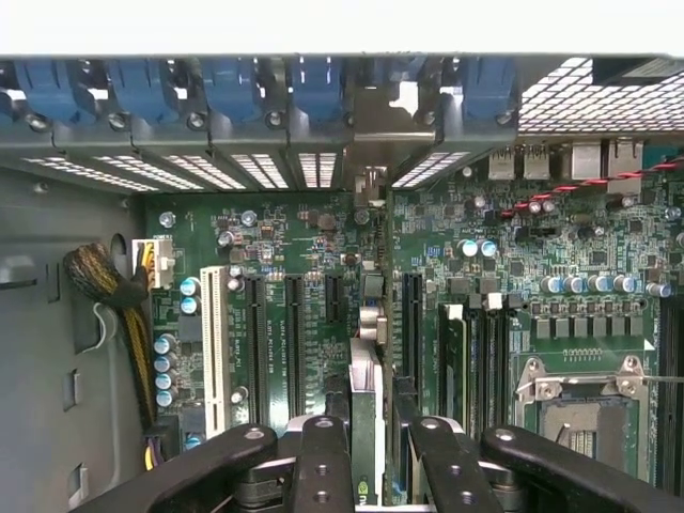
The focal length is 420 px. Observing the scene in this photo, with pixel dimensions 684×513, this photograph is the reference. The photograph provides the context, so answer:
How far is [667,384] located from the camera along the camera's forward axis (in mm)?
227

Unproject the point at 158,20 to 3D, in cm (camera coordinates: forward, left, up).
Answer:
(6.7, 2.9, 3.9)

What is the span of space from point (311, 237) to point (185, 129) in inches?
4.52

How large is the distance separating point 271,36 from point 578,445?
0.833 feet

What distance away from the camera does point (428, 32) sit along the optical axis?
0.228 feet

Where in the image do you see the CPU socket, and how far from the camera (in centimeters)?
(583, 397), 22.7 centimeters

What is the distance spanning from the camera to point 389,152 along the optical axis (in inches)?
4.96

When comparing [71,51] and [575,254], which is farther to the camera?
[575,254]

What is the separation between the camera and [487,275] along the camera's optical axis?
0.223 m

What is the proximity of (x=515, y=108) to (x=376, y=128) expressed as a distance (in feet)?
0.123

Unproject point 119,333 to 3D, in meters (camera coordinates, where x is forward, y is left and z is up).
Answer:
(0.196, 0.104, -0.034)

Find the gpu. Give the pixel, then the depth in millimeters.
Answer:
(369, 397), 130 millimeters

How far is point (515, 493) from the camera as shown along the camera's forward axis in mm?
94

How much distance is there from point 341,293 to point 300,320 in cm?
2.5

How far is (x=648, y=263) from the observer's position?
227mm

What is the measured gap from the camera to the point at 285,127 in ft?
0.360

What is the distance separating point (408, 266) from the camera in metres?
0.221

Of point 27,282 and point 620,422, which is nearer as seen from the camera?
point 27,282

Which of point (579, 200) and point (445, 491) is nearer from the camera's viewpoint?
point (445, 491)
